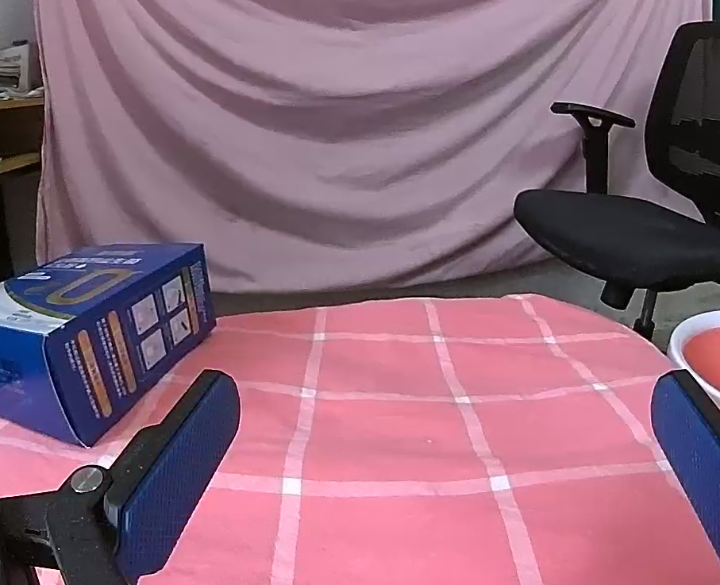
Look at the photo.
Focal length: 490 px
Point [562, 370] is farther from the camera than point [479, 438] by 3.2 inches.
The draped pink sheet at [357, 81] lies at roughly 41.4 inches from the camera.
In the comparison between point [637, 195] and point [113, 307], the closer to the camera is point [113, 307].
